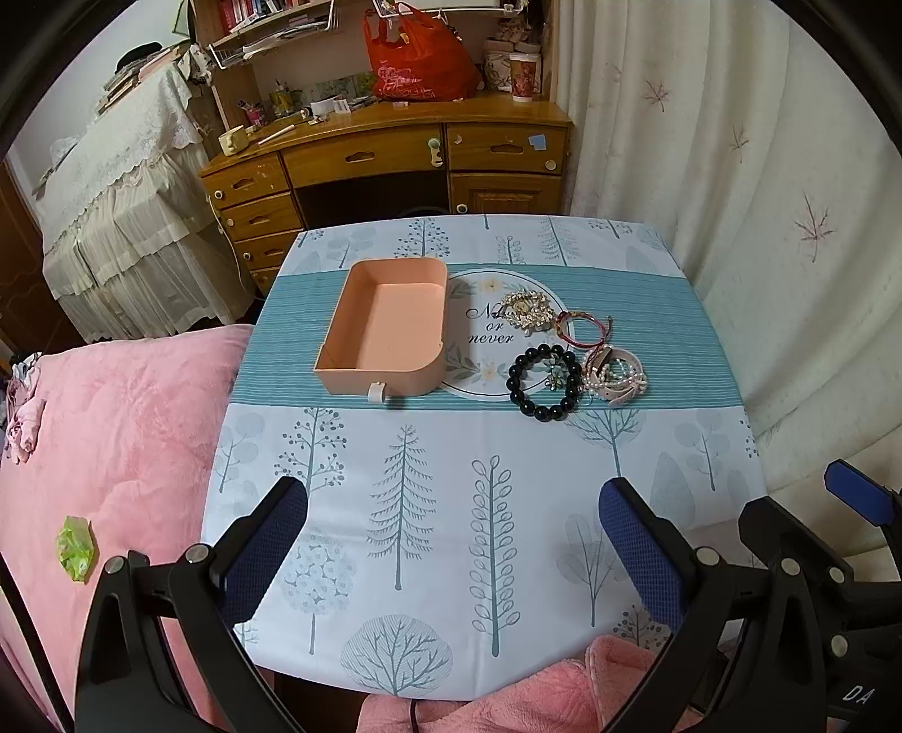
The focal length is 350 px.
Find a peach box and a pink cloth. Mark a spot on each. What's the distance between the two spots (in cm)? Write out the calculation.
Peach box: pixel (383, 344), depth: about 41.1 cm
Pink cloth: pixel (173, 385), depth: about 56.7 cm
Offset across the image: about 50.8 cm
Depth offset = 56.7 - 41.1 = 15.6 cm
Straight-line distance = sqrt(offset across the image^2 + depth offset^2) = sqrt(50.8^2 + 15.6^2) = 53.1 cm
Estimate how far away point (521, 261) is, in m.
0.478
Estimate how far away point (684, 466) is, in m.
0.306
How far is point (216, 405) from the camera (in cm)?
56.3
